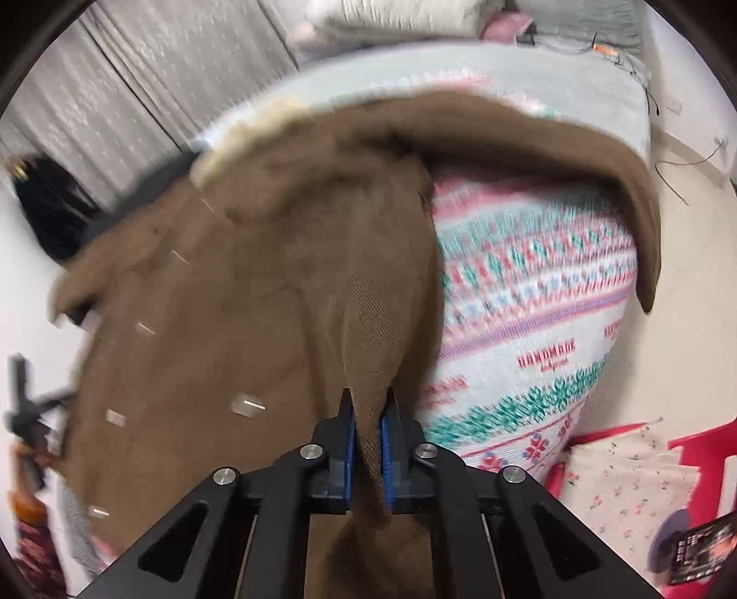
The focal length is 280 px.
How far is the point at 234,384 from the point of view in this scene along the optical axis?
0.180 meters

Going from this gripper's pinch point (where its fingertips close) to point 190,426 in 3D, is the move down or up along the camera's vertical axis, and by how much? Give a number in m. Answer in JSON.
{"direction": "down", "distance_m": 0.041}

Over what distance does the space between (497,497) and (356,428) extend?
0.054 m

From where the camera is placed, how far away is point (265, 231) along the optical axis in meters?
0.245

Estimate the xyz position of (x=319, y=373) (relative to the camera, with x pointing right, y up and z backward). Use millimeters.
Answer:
(-28, -31, -166)

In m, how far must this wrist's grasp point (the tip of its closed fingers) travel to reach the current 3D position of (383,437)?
0.039

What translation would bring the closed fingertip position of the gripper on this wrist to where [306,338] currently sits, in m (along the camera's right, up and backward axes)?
(-0.041, 0.025, -0.050)

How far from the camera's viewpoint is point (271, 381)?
173mm

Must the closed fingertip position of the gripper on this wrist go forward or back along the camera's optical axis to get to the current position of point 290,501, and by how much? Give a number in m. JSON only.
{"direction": "back", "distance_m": 0.071}

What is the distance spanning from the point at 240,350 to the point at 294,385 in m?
0.056

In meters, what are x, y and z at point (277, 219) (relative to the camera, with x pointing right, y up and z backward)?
(-0.084, 0.094, -0.246)

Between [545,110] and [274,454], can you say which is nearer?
[274,454]

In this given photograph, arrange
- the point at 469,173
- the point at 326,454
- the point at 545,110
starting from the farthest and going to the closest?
1. the point at 545,110
2. the point at 469,173
3. the point at 326,454

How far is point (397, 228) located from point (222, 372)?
0.514 feet

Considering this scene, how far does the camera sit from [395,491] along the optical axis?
2.63 inches

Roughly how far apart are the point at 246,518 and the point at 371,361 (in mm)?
74

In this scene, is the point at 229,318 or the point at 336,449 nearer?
the point at 336,449

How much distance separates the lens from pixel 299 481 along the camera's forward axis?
65mm

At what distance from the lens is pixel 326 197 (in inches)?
9.24

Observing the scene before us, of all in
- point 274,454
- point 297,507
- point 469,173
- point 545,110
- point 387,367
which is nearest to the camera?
point 297,507

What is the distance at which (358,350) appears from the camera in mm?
115

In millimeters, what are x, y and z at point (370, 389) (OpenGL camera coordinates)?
(1, -26, -106)

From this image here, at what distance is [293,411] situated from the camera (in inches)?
6.24

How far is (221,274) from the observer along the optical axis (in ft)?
0.781

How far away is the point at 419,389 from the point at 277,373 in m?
0.090

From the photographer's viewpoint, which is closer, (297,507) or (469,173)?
(297,507)

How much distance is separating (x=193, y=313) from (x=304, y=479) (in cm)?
21.9
